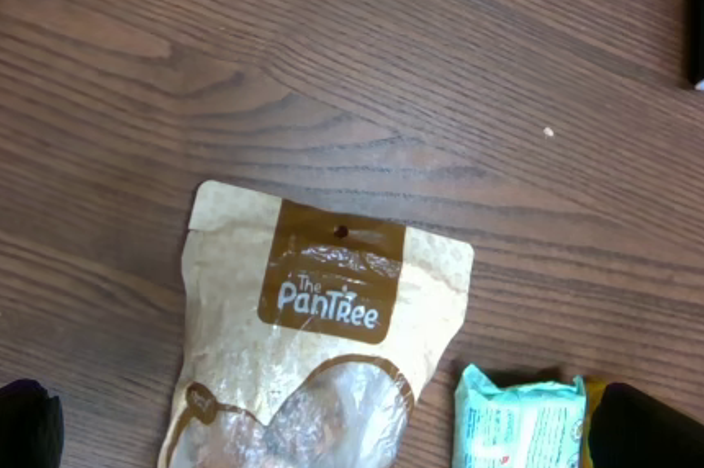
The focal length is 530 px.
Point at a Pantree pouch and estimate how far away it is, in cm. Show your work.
Pixel: (328, 292)
Edges: (186, 351), (418, 395)
Span in pixels = √((418 - 186)² + (395 - 351)²) = 236 px
Actual span ≈ 12.7 cm
Depth = focal length · actual span / span in pixels = 530 · 12.7 / 236 = 28.5 cm
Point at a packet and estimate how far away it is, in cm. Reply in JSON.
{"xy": [521, 423], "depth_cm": 28.9}
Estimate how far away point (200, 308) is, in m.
0.270
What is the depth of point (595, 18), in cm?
31.0
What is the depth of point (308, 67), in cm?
29.1
